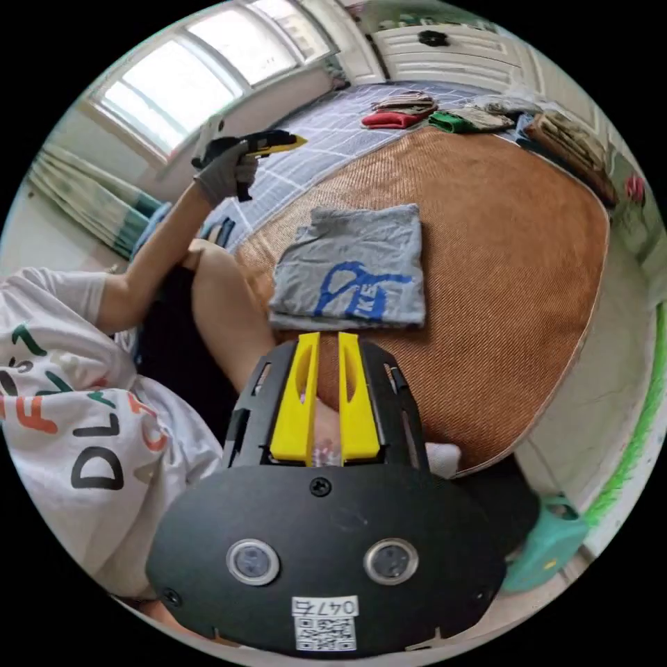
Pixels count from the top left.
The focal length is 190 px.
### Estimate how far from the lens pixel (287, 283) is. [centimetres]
32.5 cm

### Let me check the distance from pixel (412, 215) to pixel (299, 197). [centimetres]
36.0 cm

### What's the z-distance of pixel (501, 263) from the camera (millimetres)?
222 mm

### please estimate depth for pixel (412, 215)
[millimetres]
272 mm

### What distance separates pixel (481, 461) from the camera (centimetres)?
17.2 cm

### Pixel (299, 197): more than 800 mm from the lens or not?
no

